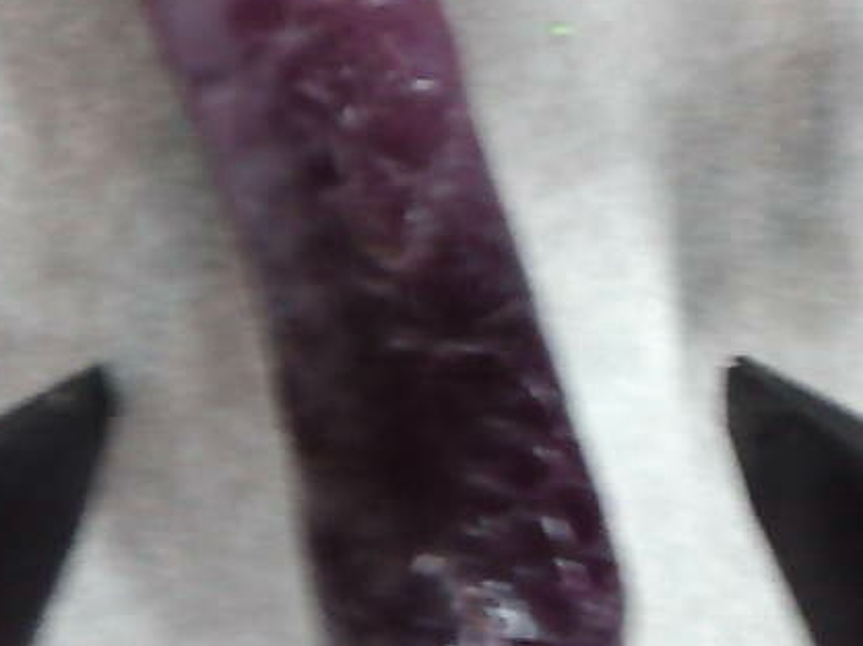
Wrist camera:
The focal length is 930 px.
[request] Fingertips: closer than 6.4 cm to the eggplant at <362, 267>? Yes or no?
[reply] yes
